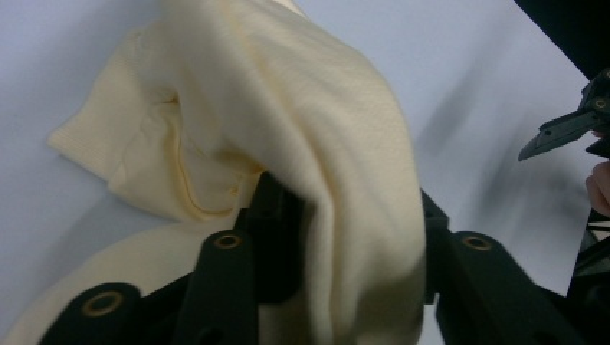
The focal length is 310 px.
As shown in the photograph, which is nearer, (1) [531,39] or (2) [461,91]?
(2) [461,91]

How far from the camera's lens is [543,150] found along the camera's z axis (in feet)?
0.627

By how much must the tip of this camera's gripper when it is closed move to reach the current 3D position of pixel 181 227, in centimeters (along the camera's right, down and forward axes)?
(-7.6, 2.2, 5.5)

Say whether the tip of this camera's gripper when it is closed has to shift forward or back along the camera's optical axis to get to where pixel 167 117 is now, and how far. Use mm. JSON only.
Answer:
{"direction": "forward", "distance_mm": 58}

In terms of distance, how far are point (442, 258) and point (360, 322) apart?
2.5 cm

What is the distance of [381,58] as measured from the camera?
250 mm

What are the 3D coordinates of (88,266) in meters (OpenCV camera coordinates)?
(-0.106, 0.046, 0.151)

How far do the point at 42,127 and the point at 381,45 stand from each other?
23.3cm

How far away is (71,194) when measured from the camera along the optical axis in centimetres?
15.6

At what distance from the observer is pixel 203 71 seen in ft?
0.367

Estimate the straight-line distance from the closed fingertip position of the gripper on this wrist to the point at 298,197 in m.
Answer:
0.030

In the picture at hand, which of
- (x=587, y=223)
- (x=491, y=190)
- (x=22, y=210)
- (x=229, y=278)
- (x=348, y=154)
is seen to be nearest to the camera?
(x=229, y=278)

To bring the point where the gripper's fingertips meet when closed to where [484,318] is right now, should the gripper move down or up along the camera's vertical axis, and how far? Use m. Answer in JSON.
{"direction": "down", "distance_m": 0.017}

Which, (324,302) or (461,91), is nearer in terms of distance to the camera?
(324,302)

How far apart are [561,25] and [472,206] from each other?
0.976 feet

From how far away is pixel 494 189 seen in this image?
26.2 cm

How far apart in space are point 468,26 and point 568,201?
0.193 metres

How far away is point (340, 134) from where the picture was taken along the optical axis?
0.085 m

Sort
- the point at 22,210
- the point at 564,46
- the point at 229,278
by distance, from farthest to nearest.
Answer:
the point at 564,46 > the point at 22,210 > the point at 229,278

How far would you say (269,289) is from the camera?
0.080 m

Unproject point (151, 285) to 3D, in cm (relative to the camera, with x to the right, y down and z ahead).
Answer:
(-7.6, 5.6, 15.4)

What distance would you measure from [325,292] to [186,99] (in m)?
0.122

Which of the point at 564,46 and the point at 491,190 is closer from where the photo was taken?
the point at 491,190

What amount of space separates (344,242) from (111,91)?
0.160m

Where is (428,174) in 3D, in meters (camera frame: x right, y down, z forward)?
(0.095, 0.001, 0.240)

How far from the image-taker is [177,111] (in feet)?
0.567

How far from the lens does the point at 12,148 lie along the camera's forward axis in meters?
0.152
